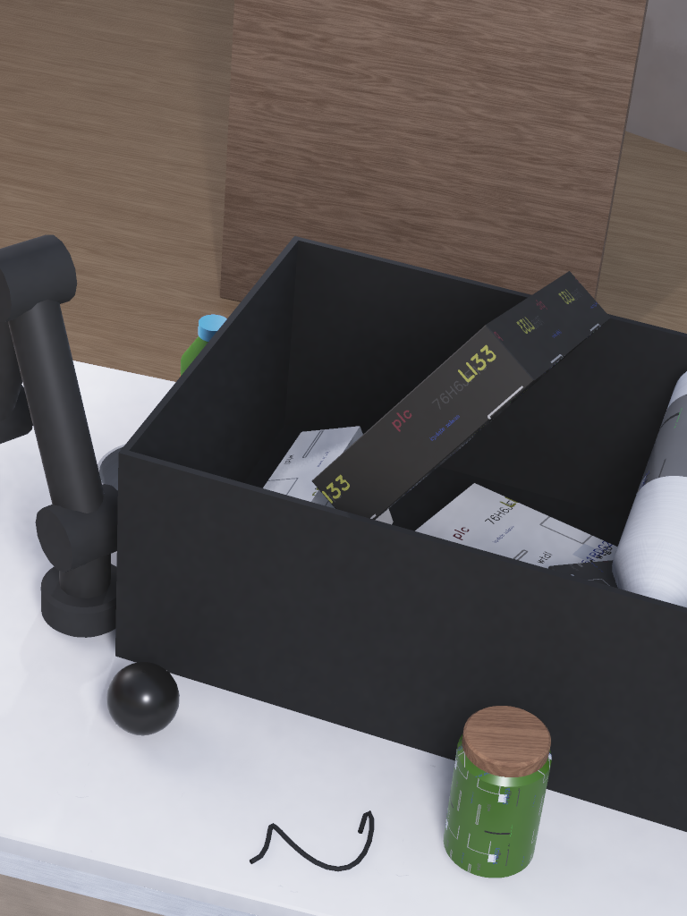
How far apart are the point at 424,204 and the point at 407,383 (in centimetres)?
179.9

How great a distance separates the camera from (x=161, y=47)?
16.069 feet

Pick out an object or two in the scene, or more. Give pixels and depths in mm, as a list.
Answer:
- bottle (659, 515): 1674 mm

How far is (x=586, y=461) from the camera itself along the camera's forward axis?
77.50 inches

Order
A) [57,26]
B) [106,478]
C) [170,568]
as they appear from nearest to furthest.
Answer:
[170,568], [106,478], [57,26]

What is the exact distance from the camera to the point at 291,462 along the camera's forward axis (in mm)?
1844

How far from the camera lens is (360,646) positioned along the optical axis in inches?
65.50

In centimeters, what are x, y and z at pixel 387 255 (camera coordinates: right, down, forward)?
(8.4, -38.4, 382.4)

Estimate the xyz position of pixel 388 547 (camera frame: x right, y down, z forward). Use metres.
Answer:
(0.036, 0.071, 1.597)

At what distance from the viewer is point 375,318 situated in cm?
196.5

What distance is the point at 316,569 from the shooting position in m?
1.635

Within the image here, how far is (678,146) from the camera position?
4.664 meters

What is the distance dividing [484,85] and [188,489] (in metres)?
2.097

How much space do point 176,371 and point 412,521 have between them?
1.848 metres

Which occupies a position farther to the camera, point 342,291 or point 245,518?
point 342,291

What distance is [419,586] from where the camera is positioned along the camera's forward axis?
1608mm

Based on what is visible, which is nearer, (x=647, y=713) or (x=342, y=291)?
(x=647, y=713)

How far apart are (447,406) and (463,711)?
258 millimetres
